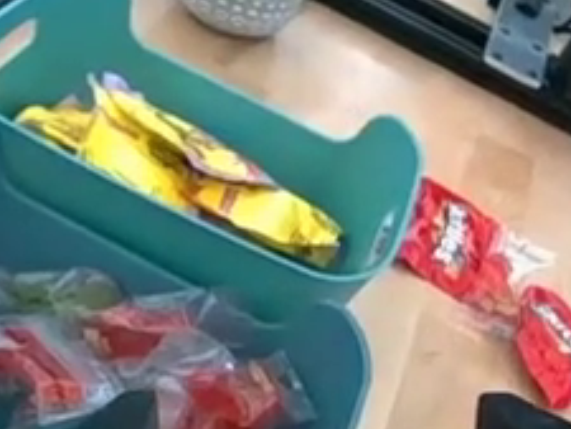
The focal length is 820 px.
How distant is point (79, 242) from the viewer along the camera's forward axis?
335 mm

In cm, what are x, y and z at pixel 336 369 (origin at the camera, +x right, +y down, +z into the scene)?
(1.9, 5.9, 30.7)

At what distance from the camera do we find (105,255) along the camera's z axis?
1.094 ft

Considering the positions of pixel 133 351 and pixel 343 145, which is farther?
pixel 343 145

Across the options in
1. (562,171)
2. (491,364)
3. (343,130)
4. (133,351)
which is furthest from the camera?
(562,171)

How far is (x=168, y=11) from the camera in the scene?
58.5 centimetres

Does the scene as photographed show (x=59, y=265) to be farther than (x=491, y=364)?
No

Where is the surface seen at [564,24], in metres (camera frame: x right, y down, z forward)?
(0.246, -0.166, 0.751)

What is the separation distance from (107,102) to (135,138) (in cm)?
2.0

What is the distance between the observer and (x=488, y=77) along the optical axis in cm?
67.1

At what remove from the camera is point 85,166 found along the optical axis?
0.32m

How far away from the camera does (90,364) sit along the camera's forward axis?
29.2 centimetres

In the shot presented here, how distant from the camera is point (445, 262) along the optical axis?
482 mm

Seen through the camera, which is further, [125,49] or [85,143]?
[125,49]

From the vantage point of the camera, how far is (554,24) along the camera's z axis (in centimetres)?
75.6

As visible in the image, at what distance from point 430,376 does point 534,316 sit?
87 millimetres

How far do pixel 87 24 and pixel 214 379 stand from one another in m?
0.22

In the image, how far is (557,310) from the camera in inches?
18.81

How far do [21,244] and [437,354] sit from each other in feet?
0.72

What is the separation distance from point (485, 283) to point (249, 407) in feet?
0.75

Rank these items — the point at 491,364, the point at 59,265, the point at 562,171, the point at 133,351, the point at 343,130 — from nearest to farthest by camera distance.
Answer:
the point at 133,351 < the point at 59,265 < the point at 491,364 < the point at 343,130 < the point at 562,171

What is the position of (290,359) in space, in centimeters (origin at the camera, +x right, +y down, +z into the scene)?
(0.2, 5.8, 32.6)

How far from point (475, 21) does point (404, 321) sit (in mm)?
366
